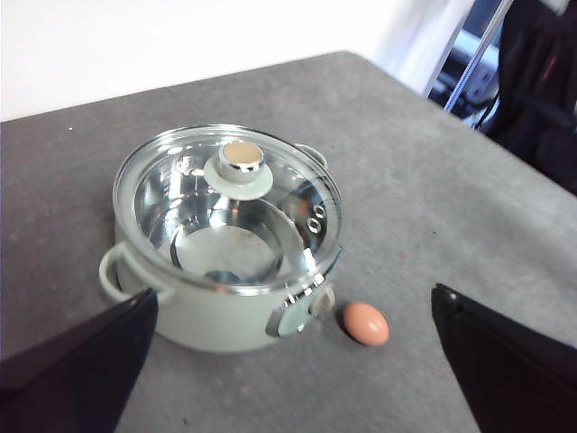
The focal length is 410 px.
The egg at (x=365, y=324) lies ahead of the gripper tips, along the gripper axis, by 297 mm.
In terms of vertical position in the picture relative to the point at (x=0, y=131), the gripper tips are further down.
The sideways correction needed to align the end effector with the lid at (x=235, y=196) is 58 mm left.
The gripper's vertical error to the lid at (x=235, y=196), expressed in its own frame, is 48 mm down.
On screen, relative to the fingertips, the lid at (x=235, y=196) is higher.
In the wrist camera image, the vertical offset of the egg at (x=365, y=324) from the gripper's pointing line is 218 mm down.
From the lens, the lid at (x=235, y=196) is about 397 mm away.
